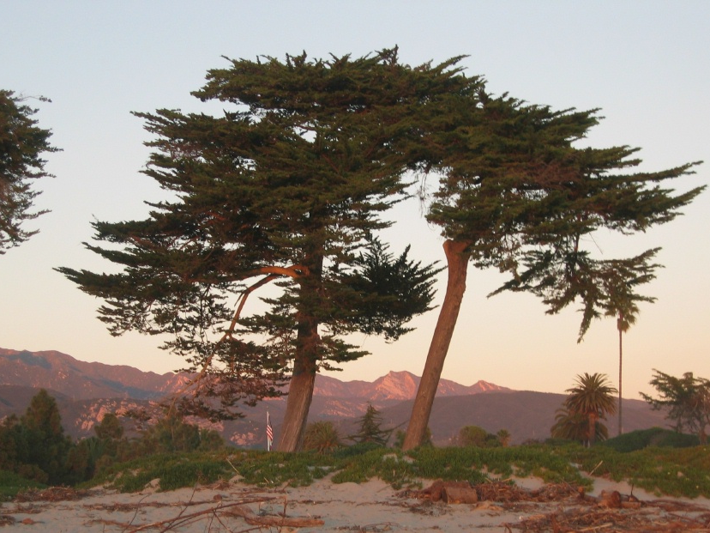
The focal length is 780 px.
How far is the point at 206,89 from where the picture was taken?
22.0 m

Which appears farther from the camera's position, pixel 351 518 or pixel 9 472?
pixel 9 472

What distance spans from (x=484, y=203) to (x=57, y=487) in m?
10.6

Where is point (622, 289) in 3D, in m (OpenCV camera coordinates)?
(6.55, 0.57, 19.24)

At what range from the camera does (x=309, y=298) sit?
18.8 m

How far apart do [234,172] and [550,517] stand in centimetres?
1332

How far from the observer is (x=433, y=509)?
11.1m

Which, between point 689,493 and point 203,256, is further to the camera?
point 203,256

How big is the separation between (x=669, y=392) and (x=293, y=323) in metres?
34.1

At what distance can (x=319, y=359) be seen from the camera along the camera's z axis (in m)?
19.3

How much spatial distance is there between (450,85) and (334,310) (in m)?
7.44

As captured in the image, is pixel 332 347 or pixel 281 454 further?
pixel 332 347

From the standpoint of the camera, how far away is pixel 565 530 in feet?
22.4

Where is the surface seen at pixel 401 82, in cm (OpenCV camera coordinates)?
(127, -498, 2126)

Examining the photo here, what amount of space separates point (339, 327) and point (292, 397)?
2.63 meters

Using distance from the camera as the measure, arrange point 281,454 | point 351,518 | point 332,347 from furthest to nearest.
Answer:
1. point 332,347
2. point 281,454
3. point 351,518

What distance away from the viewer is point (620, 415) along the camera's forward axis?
1865 inches

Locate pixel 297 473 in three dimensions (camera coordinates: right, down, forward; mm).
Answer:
(-1073, 3828, 14467)

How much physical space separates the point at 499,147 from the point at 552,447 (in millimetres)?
7150

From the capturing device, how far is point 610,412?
44183 mm

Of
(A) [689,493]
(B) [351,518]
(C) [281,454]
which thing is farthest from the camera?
(C) [281,454]

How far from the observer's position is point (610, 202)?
18.3m

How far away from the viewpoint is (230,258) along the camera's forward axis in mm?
20692
